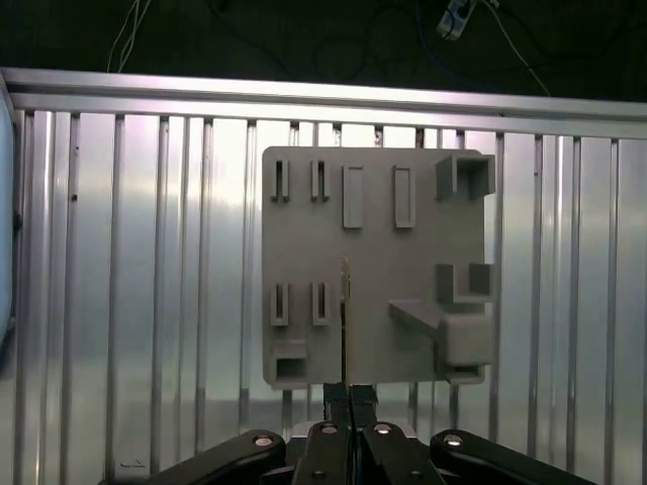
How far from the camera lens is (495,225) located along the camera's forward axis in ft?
1.27

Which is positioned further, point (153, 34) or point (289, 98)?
point (153, 34)

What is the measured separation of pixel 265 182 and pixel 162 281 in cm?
13.0

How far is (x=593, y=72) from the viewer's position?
1262 mm

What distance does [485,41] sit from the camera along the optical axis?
1236 millimetres

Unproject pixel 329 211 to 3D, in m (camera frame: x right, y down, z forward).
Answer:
(0.007, -0.034, 0.367)

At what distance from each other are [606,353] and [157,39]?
1.31 meters

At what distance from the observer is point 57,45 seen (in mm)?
1160

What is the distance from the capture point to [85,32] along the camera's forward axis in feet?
3.82

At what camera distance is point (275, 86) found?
1.223 ft

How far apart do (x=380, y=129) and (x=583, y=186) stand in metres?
0.21

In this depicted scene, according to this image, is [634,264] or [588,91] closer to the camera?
[634,264]

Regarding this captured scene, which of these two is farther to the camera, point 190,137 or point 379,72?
point 379,72

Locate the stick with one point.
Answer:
(347, 314)

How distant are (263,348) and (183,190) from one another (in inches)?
6.37

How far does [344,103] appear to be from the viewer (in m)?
0.38

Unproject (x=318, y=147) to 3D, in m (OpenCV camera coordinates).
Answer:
(-0.003, -0.093, 0.368)

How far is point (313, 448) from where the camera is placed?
4.09 inches
